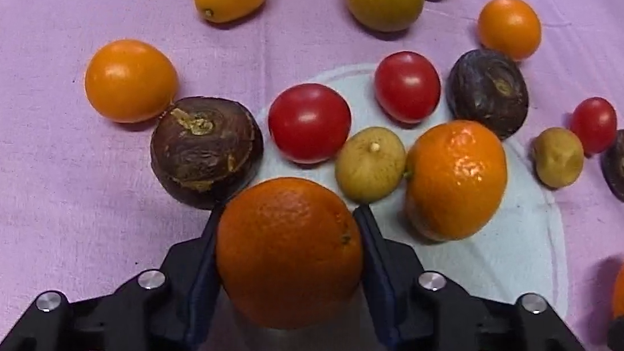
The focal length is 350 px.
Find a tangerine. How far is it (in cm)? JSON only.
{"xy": [288, 240], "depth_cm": 8.5}
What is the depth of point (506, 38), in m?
0.157
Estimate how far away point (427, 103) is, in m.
0.137
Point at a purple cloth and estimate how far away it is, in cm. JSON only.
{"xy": [24, 194], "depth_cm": 12.0}
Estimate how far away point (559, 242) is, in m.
0.122
